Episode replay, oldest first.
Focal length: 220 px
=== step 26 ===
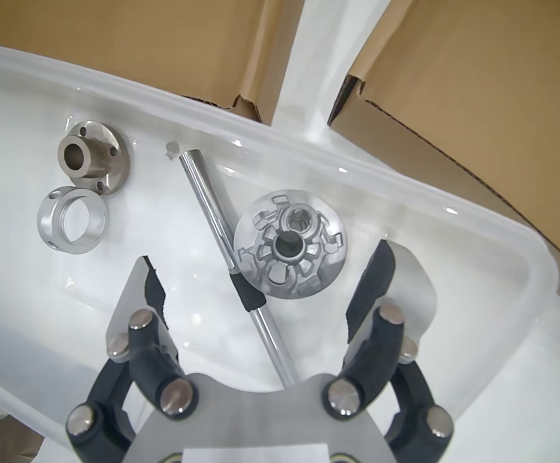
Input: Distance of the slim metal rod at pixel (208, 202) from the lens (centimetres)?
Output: 15.5 cm
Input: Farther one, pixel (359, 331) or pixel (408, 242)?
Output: pixel (408, 242)
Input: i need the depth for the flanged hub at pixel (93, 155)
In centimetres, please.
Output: 14.5 cm
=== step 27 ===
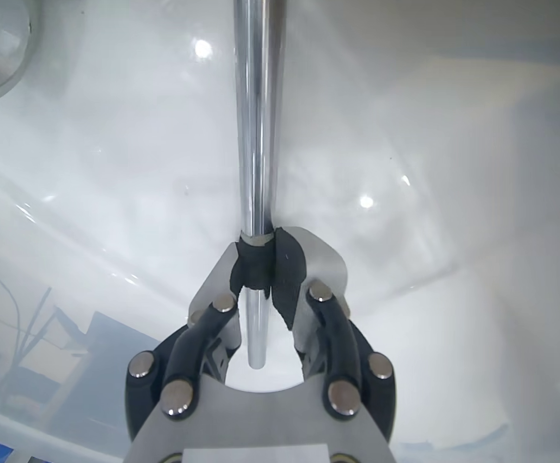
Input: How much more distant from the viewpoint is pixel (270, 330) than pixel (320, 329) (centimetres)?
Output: 10.2 cm
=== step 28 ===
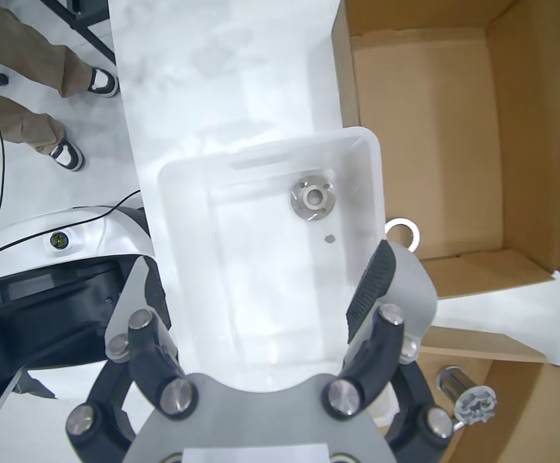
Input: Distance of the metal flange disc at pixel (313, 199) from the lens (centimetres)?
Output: 27.8 cm
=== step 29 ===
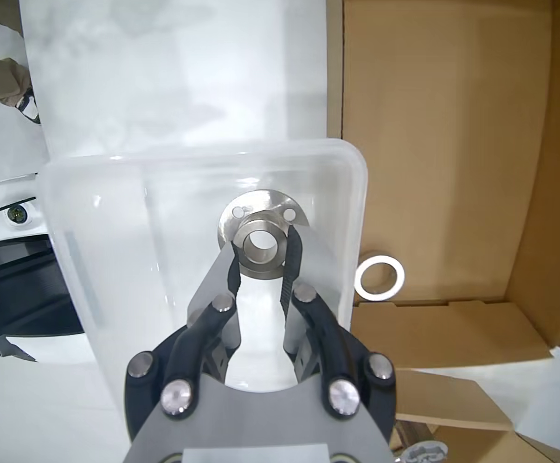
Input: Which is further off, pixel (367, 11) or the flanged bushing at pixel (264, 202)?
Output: pixel (367, 11)
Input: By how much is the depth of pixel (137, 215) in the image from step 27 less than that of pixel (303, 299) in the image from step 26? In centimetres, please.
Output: 5.8 cm
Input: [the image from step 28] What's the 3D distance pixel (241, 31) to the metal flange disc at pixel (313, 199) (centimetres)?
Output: 22.5 cm
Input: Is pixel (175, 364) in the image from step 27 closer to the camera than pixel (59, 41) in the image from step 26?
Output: yes
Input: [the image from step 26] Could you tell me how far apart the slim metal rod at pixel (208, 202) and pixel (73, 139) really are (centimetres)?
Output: 10.4 cm
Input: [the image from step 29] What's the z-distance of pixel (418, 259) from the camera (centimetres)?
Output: 22.6 cm
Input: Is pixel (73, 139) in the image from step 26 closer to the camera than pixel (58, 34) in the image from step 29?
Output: yes
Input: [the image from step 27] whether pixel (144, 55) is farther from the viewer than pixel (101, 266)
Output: no
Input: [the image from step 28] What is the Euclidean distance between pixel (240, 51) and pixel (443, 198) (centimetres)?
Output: 31.3 cm
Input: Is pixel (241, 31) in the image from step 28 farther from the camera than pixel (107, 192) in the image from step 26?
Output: yes
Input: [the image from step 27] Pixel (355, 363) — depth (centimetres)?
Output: 6.6 cm
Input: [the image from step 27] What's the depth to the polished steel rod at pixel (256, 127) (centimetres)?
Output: 8.4 cm
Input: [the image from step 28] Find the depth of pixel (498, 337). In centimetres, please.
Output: 29.8 cm
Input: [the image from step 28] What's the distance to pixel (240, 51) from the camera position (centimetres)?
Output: 26.0 cm
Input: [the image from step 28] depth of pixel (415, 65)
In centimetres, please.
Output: 25.6 cm
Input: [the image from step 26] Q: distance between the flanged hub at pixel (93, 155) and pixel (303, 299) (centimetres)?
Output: 18.5 cm
